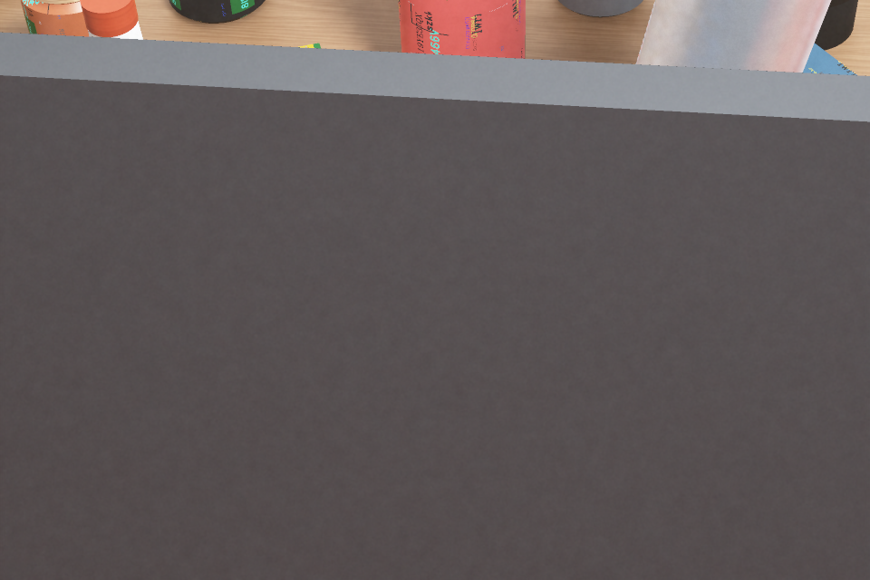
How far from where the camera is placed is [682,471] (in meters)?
0.596

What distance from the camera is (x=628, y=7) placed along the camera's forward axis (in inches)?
50.50

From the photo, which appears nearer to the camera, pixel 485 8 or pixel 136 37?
pixel 136 37

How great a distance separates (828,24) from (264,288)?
0.787 meters

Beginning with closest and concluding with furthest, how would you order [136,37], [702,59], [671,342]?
[671,342] → [702,59] → [136,37]

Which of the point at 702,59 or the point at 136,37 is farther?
the point at 136,37

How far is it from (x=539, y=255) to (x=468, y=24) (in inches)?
24.45

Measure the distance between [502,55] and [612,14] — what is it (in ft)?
0.535

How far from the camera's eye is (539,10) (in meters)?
1.297

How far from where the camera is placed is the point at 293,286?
55.1 cm

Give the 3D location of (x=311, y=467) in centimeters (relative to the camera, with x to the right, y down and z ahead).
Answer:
(-4.6, 6.6, 62.2)

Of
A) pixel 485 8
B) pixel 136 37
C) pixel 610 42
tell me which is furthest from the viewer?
pixel 610 42

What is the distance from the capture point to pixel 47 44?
508mm

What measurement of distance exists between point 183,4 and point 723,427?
817 millimetres

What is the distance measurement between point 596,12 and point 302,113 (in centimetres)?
81.7

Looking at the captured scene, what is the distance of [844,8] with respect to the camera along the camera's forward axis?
1.228 meters

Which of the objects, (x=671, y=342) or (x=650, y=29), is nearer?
(x=671, y=342)

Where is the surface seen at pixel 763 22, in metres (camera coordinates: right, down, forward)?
(0.151, -0.123, 0.774)

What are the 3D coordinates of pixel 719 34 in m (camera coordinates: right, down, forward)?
(0.133, -0.119, 0.784)

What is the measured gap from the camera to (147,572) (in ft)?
2.264

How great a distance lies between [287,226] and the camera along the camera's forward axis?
0.530m

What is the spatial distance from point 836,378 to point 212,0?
827 millimetres

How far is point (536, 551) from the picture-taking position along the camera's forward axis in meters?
0.643
